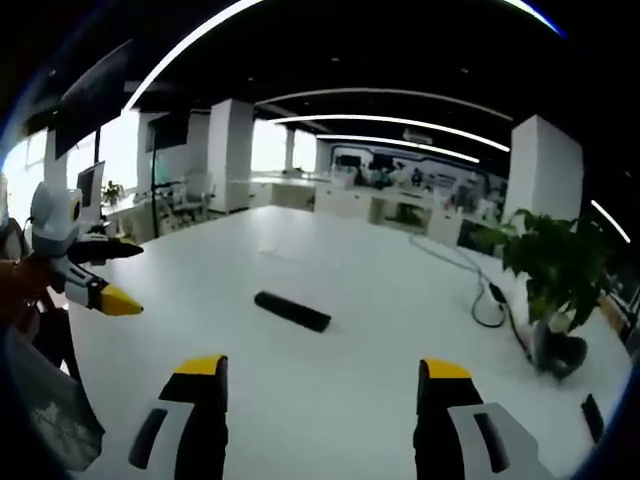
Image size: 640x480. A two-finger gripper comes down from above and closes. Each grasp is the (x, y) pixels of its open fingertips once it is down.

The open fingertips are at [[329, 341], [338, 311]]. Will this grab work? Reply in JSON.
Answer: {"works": false, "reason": "slips"}

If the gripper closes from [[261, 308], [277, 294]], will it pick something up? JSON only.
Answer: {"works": false, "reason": "off_balance"}

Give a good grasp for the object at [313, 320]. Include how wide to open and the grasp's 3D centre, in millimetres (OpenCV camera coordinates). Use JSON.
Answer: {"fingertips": [[277, 323], [301, 302]], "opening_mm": 77, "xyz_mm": [-55, 101, 378]}

